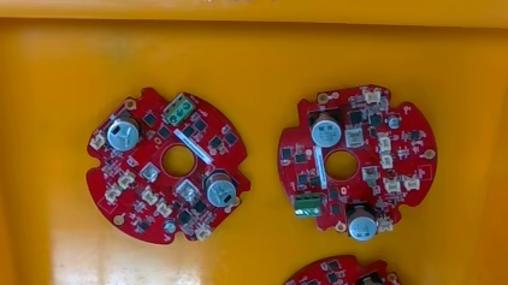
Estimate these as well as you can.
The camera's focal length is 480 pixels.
**Is the width of the circuit board at (130, 182) under 12 cm? (yes/no)**
Yes.

**Which way does the circuit board at (130, 182) need to move, left or right, to be horizontally centred in the photo?**
Right.

